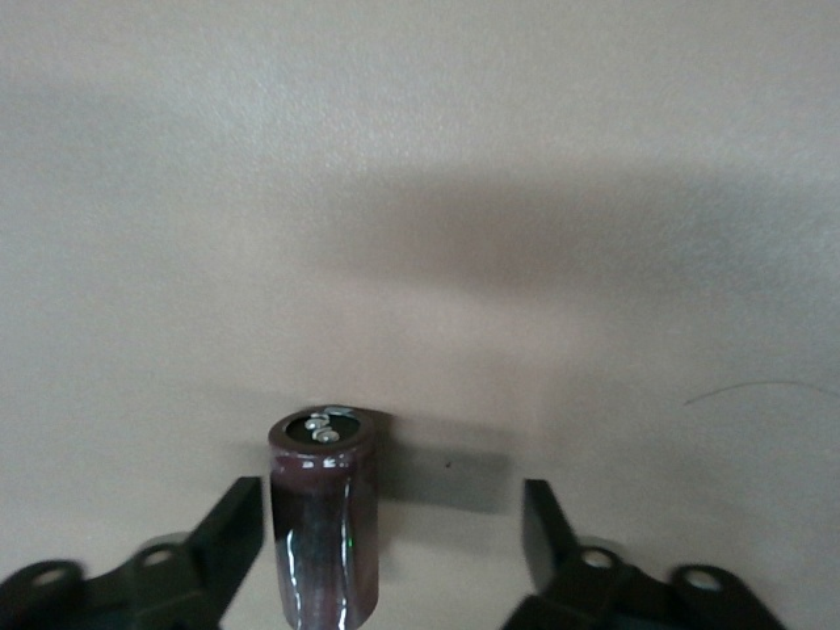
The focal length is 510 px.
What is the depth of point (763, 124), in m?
0.13
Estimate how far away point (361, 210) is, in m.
0.14
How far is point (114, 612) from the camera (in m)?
0.10
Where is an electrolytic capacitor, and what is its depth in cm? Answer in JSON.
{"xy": [326, 526], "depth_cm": 13.7}
